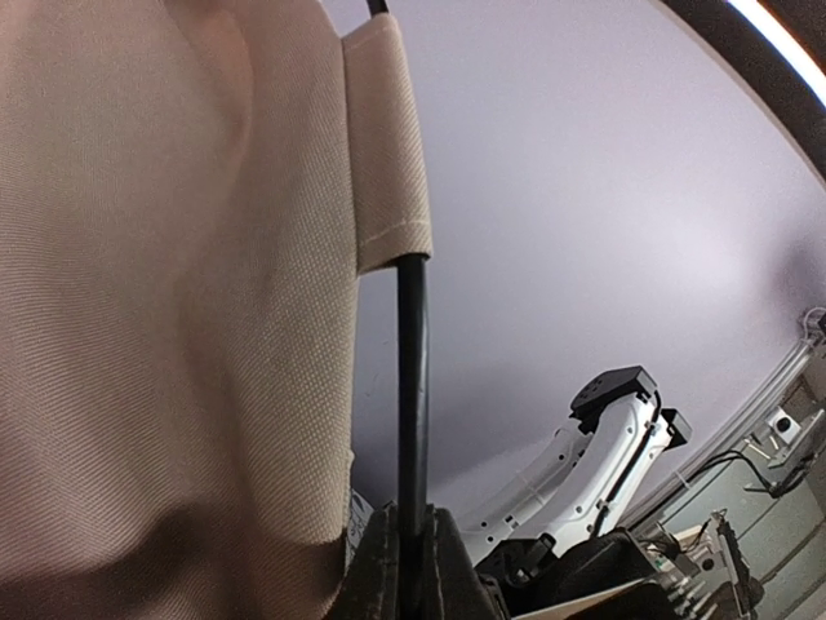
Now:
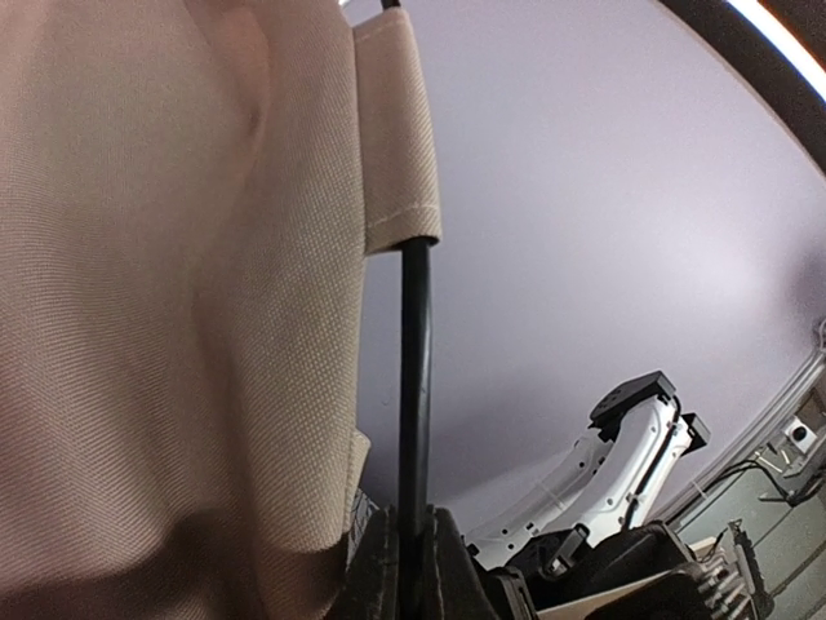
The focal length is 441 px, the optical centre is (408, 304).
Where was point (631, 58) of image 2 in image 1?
[621, 48]
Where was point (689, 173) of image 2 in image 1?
[677, 164]
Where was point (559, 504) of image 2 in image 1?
[539, 497]
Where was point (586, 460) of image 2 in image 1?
[566, 452]
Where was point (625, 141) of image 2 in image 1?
[612, 130]
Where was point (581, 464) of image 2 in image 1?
[561, 456]
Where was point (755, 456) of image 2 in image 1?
[742, 445]
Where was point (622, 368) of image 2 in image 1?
[606, 357]
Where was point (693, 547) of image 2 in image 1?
[678, 536]
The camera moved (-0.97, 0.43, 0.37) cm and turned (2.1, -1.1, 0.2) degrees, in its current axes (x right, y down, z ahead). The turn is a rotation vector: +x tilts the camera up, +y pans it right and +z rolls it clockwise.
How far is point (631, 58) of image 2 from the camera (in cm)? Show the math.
Match in image 1: (621, 48)
Lens distortion: too large to triangulate
Depth by eye ~ 57.5 cm
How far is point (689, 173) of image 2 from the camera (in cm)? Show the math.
Match in image 1: (677, 164)
Lens distortion: too large to triangulate
Depth by eye ~ 56.4 cm
